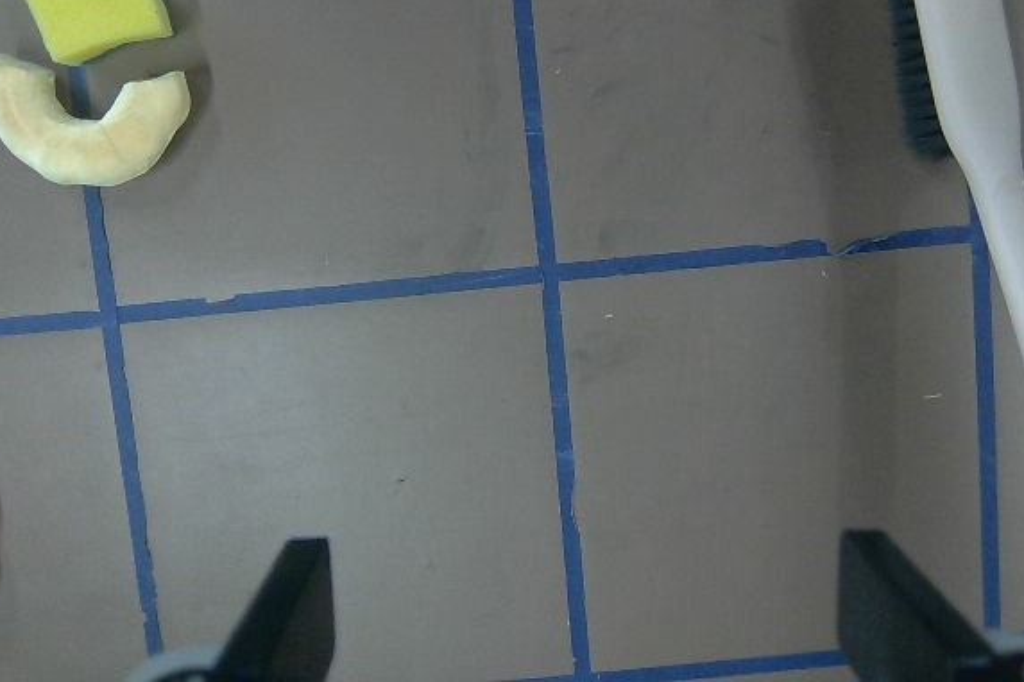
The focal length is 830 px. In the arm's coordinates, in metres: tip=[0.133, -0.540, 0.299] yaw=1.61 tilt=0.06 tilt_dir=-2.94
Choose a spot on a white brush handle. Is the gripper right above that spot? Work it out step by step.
White brush handle: at (964, 27)
Going straight down, the gripper lands at: (548, 338)
Offset right in the picture ≈ 0.197 m
Offset up in the picture ≈ 0.154 m
Picture right, in the arm's axes = (cos(yaw), sin(yaw)) = (cos(1.61), sin(1.61)) = (-0.039, 0.999)
Picture up, in the arm's axes = (-sin(yaw), cos(yaw)) = (-0.999, -0.039)
Move = offset right × picture right + offset up × picture up = 0.197 × (-0.039, 0.999) + 0.154 × (-0.999, -0.039) = (-0.162, 0.191) m
Target = tip + move = (0.133, -0.540) + (-0.162, 0.191) = (-0.029, -0.349) m
Length of the move = √((-0.162)² + 0.191²) = 0.250 m
Lined up (within 0.02 m)? 0.250 ≥ 0.02, so no
